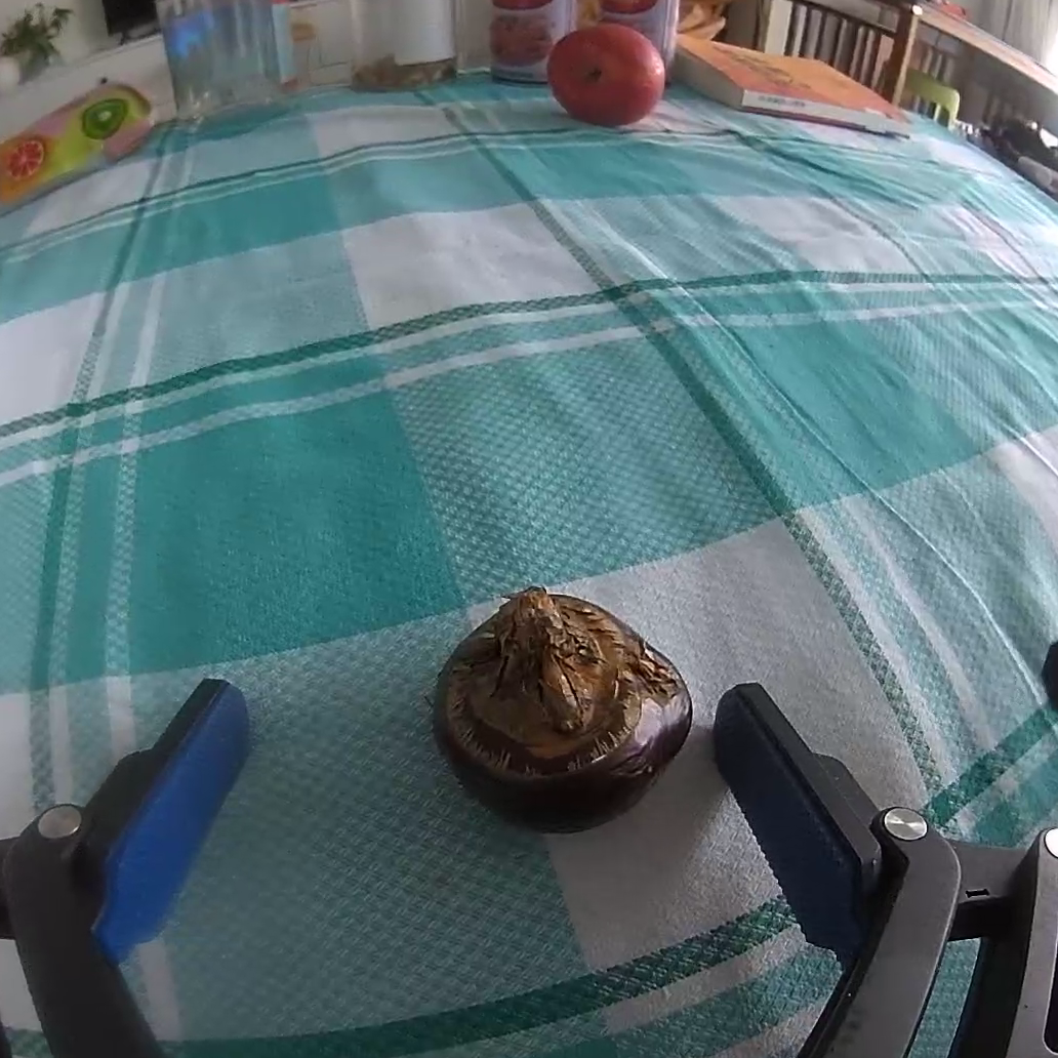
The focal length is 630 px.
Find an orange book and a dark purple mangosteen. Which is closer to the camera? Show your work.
Orange book: pixel (787, 87), depth ≈ 36.3 cm
Dark purple mangosteen: pixel (564, 733), depth ≈ 8.6 cm
Depths: 8.6 < 36.3
Answer: dark purple mangosteen
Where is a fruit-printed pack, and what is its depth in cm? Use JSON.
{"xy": [65, 144], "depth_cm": 28.8}
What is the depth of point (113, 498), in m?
0.14
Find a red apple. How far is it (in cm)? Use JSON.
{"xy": [605, 74], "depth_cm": 28.3}
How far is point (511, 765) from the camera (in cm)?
8.7
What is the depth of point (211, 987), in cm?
8.0
